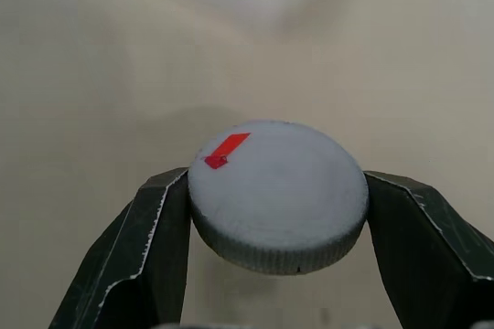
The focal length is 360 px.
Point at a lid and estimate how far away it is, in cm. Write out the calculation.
Pixel: (277, 192)
Opposite edges: (190, 197), (368, 197)
Size in pixels = 368 - 190 = 178 px
Actual size ≈ 4.3 cm
Depth = focal length * actual size / size in pixels = 360 * 4.3 / 178 = 8.7 cm
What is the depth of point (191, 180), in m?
0.09
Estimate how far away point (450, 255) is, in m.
0.06
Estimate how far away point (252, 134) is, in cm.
10.1
